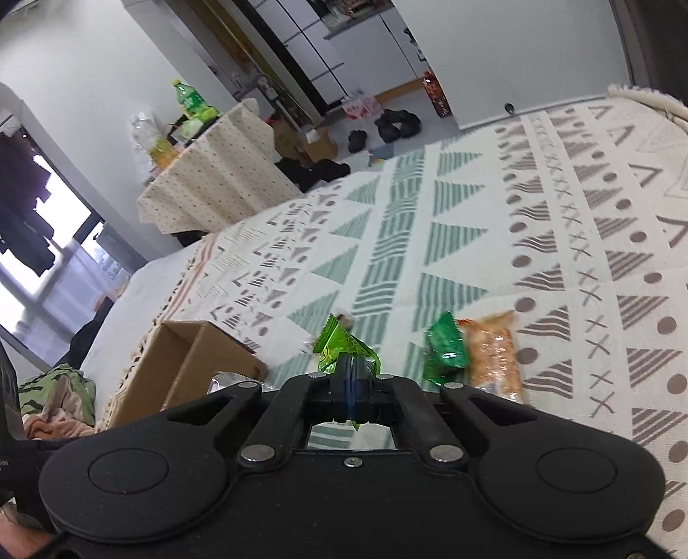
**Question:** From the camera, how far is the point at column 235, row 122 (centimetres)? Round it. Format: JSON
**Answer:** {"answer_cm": 90}

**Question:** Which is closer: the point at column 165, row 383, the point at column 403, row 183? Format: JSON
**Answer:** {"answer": "point at column 165, row 383"}

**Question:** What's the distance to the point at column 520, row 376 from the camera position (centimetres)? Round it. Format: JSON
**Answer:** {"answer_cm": 21}

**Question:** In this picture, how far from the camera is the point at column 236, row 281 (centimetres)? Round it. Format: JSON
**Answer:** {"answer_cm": 60}

